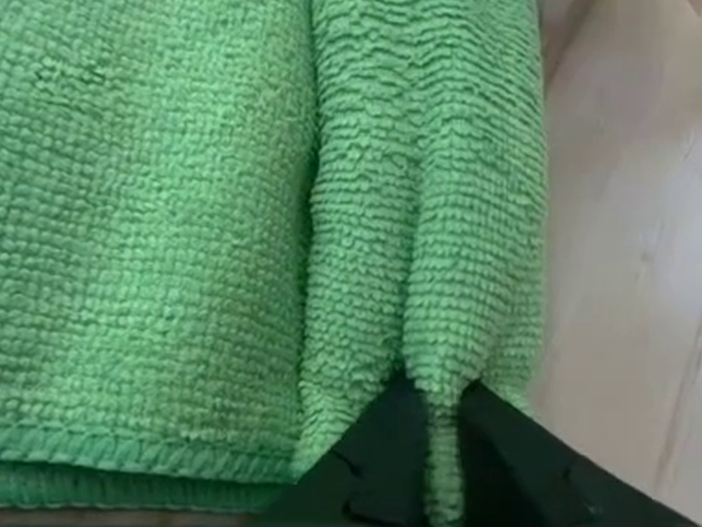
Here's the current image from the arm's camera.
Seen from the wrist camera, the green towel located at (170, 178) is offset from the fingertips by 0.046 m to the left.
